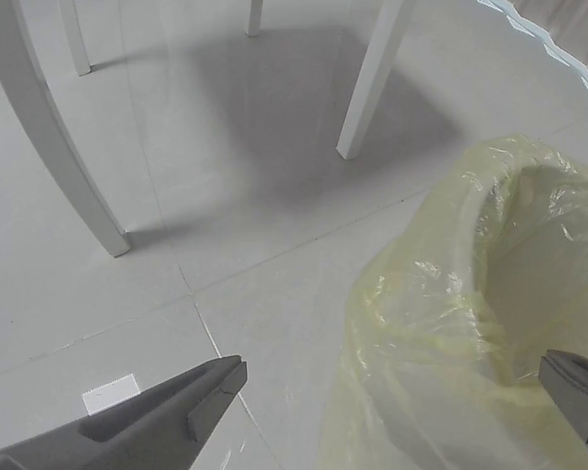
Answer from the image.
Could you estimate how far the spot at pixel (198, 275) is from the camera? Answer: 0.375 m from the camera.
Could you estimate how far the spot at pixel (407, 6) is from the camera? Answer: 0.268 m from the camera.
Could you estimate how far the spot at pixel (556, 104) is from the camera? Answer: 0.686 m from the camera.
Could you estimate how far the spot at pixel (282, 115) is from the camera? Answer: 0.509 m from the camera.
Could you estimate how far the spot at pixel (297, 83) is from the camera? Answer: 0.551 m from the camera.
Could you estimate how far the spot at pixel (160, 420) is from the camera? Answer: 0.067 m from the camera.
